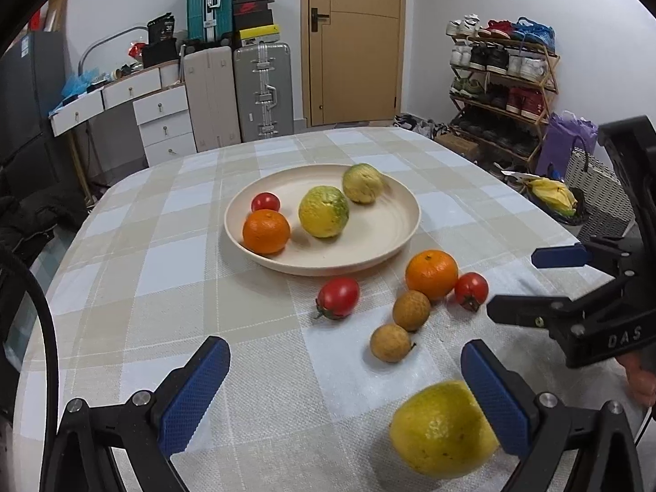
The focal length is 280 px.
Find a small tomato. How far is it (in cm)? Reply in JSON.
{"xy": [265, 200], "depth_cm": 32.7}
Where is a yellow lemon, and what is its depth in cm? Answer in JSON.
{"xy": [442, 429], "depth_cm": 10.1}
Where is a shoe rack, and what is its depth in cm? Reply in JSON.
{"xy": [501, 93], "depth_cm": 144.1}
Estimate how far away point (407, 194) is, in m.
0.345
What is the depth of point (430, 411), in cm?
10.9
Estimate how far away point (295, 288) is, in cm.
26.4
